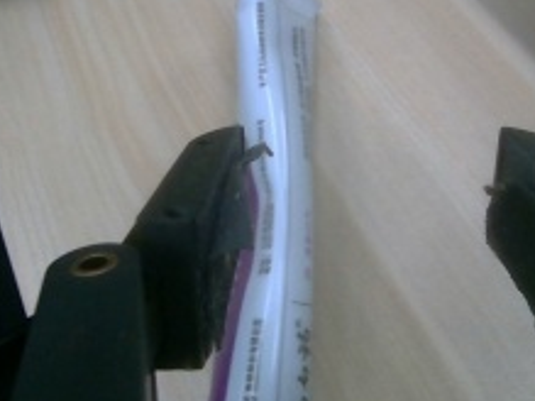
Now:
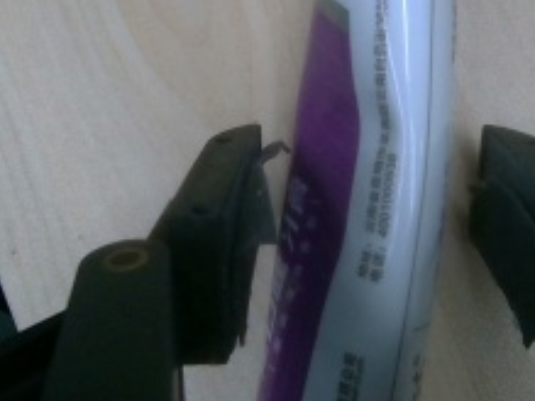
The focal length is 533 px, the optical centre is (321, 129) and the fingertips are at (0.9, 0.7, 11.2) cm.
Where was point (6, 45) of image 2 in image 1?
[52, 196]
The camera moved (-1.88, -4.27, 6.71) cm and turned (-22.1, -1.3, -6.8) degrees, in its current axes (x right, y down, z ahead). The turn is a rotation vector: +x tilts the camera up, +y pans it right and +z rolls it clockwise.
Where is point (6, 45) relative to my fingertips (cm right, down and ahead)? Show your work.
Same point in image 1: (52, 196)
Lens distortion: small
Corrected for the turn = (52, 196) rotated by (22.1, 1.3, 6.8) degrees = (63, -46)
Disparity in y = -46 − 45 = -91 px
Pixels from centre = -46 − 129 = -175 px
Depth = (focal length × move down − pixels from centre × move ahead) ÷ disparity = (533 × (-4.27) − (-175) × 6.71) ÷ (-91) = (-2275.91 − (-1174.25)) ÷ (-91) = -1101.66 ÷ (-91) = 12.1 cm
Right of the camera = (x − centre x) × depth ÷ focal length = (6 − 321) × 12.1 ÷ 533 = -7.2 cm
Down from the camera = (y − centre y) × depth ÷ focal length = (45 − 129) × 12.1 ÷ 533 = -1.9 cm
Offset = (right, down, depth) − fingertips = (-7.2, -1.9, 12.1) − (0.9, 0.7, 11.2) = (-8.1, -2.6, 0.9) cm
Would closing now pinch that exact spot? no
